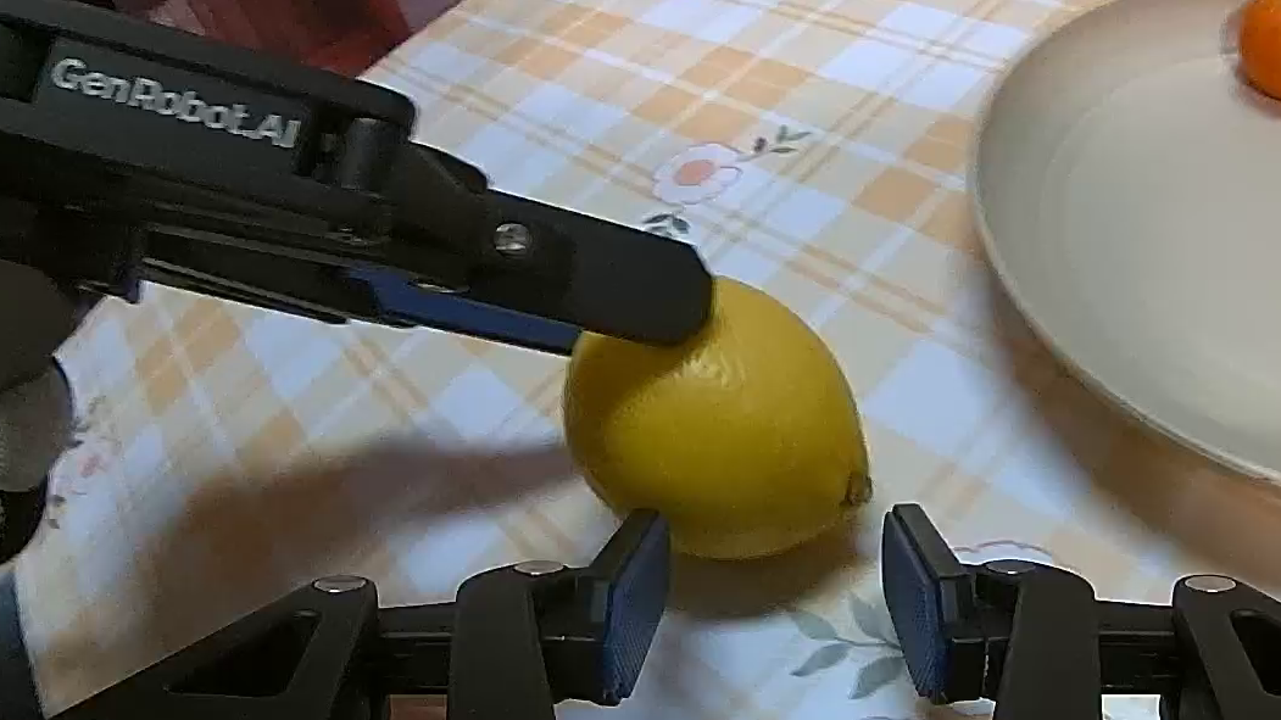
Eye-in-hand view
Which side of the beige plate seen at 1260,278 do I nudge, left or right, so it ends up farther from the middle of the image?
left

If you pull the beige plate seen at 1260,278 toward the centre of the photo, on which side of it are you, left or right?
left

